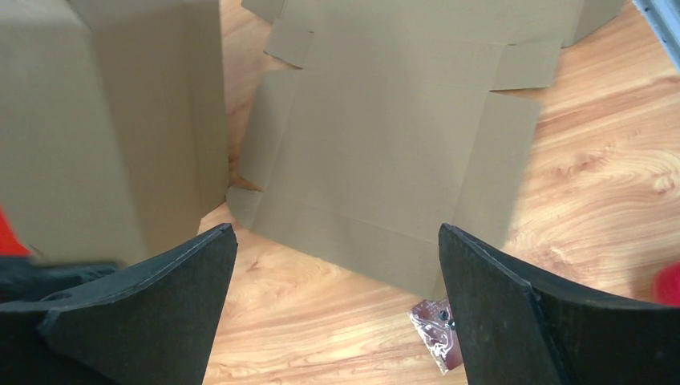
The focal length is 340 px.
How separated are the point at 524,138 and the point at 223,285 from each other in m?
0.35

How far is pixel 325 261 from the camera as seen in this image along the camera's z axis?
427mm

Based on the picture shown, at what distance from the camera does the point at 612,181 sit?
327 mm

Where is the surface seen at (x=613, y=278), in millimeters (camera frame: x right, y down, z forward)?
(256, 82, 315)

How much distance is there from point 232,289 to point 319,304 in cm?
13.2

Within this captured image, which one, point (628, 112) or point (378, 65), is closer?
point (628, 112)

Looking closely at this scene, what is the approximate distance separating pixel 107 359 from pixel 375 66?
436 mm

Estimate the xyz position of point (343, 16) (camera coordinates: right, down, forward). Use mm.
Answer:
(10, -243, 477)

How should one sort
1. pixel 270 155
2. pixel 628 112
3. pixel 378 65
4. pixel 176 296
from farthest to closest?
pixel 270 155 → pixel 378 65 → pixel 628 112 → pixel 176 296

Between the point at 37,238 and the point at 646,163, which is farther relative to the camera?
the point at 646,163

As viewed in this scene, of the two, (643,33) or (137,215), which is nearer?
(137,215)

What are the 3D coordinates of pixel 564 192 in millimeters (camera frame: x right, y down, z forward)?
(228, 2, 341)

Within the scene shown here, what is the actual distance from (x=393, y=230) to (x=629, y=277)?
0.730 feet

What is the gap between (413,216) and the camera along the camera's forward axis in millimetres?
394

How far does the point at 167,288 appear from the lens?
90 mm

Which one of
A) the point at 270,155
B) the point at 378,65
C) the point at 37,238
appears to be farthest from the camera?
the point at 270,155

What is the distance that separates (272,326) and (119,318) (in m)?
0.40

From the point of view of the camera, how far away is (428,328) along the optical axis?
0.37 metres

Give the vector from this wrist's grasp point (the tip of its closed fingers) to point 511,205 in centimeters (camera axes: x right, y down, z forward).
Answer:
(18.8, -0.2, 20.8)

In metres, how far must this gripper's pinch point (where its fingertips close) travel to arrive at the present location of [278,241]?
0.32

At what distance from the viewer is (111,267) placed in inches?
8.93

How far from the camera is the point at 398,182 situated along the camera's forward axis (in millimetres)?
408

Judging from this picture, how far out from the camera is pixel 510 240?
353 mm

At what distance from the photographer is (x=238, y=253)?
479 millimetres

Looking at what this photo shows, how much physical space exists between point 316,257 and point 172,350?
13.56 inches

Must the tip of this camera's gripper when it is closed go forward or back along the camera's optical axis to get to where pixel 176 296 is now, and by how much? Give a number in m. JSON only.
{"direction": "back", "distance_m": 0.054}

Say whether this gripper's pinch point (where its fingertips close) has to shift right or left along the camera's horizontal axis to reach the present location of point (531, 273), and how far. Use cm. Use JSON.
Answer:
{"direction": "right", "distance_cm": 5.7}
